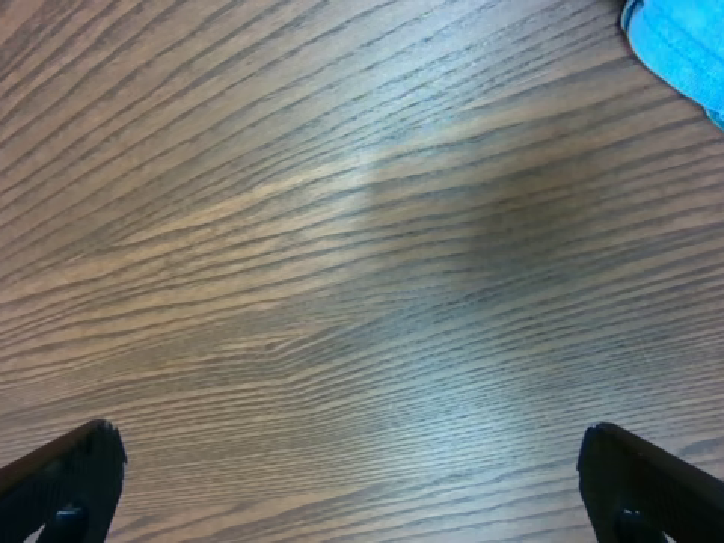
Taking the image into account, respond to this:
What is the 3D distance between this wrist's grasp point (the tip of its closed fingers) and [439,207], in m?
0.129

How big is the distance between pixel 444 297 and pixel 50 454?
16.5cm

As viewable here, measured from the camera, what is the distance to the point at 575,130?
183mm

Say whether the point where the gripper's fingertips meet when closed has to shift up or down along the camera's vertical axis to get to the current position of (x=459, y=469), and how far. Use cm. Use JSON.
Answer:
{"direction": "down", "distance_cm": 6.4}

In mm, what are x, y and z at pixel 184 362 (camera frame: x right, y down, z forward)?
(-95, 49, 259)

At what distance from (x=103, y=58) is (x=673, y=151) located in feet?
0.777

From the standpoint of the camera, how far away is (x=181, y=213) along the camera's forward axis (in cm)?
23.1

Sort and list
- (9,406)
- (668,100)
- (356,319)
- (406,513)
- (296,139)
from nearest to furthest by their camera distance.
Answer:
1. (668,100)
2. (296,139)
3. (356,319)
4. (406,513)
5. (9,406)

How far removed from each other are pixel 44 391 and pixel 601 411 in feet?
1.007

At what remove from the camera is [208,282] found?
24.0 centimetres

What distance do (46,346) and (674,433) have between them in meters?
0.326

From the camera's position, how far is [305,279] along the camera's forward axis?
0.228m

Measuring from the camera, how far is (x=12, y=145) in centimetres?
23.9

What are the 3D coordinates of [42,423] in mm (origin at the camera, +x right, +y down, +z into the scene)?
(-200, 95, 300)

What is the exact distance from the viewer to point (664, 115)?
0.575 ft

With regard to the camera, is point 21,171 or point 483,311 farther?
point 21,171

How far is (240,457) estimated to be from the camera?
27.2 cm

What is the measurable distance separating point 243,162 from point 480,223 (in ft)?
0.347

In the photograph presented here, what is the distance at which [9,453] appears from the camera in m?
0.317

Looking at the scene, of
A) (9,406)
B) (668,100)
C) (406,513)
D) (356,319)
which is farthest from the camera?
(9,406)

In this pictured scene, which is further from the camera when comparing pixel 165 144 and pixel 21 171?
pixel 21 171

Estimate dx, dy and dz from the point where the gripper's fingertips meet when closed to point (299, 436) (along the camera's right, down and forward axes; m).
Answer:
(-0.031, 0.053, 0.164)

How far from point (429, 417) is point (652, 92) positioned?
0.537ft

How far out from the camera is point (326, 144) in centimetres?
20.5

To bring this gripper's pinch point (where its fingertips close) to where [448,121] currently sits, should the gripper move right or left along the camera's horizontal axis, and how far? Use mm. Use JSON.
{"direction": "right", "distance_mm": 36}

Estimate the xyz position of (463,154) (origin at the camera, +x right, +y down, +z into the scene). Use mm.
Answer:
(40, -46, 195)
